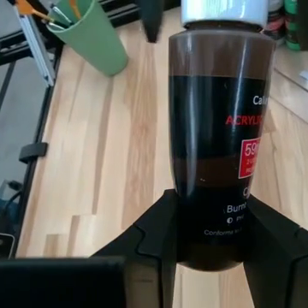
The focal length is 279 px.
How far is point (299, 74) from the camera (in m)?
0.38
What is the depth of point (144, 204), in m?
0.38
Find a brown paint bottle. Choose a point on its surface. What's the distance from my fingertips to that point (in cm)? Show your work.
Where the fingertips would meet: at (209, 202), depth ≈ 10.9 cm
Brown paint bottle: at (217, 111), depth ≈ 7.7 cm
Ahead = object depth − fingertip depth = 7.7 − 10.9 = -3.2 cm
Right of the fingertips ≈ -0.1 cm
Down from the fingertips ≈ -3.1 cm
Distance = √(ahead² + right² + down²) = √((-3.2)² + (-0.1)² + (-3.1)²) = 4.5 cm
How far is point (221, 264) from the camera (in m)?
0.09
